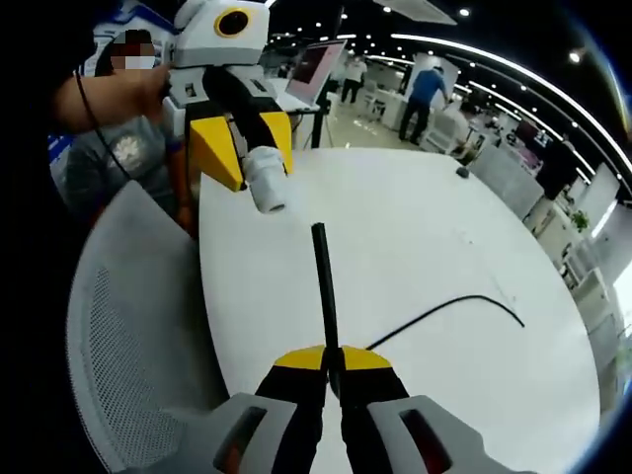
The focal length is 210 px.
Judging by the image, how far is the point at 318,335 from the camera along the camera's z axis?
266 mm

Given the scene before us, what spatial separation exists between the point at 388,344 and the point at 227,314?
23.4 cm

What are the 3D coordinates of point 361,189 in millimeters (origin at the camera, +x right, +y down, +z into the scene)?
(96, -145, 522)

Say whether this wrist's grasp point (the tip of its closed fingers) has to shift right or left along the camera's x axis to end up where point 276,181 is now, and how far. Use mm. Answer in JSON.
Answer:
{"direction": "left", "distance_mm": 27}

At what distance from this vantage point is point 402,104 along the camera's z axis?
2.915m

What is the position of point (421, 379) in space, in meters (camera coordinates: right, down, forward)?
(0.139, 0.195, 0.233)

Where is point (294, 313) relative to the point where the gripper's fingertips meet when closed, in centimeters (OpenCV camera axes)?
(-4.7, 3.5, 15.7)

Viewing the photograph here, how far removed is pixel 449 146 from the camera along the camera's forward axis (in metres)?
2.049

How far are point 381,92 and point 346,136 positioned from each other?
1631mm

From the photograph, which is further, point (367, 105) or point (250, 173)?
point (367, 105)

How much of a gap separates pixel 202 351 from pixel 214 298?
0.271 ft

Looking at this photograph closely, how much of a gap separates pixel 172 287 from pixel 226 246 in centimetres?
12.3

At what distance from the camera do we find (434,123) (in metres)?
2.152

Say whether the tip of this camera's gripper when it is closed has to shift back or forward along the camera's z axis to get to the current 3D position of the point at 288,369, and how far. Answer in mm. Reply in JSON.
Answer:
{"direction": "back", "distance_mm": 50}

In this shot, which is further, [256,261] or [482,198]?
[482,198]

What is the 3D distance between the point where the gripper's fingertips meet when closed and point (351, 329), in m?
0.166

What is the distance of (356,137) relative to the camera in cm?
283.1

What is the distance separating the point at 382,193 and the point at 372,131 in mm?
3271

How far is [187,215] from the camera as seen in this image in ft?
1.973

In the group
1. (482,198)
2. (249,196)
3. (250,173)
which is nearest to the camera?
(250,173)

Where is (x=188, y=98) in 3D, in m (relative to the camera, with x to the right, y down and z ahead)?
(-0.087, -0.093, 0.086)

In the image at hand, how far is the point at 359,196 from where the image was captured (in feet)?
1.632

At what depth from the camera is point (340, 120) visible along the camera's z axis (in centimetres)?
332.9

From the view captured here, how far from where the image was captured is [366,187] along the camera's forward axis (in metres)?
0.531

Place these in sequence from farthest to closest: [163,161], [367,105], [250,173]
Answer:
[367,105] > [163,161] > [250,173]

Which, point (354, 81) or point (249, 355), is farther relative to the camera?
point (354, 81)

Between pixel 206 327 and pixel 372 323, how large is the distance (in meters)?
0.254
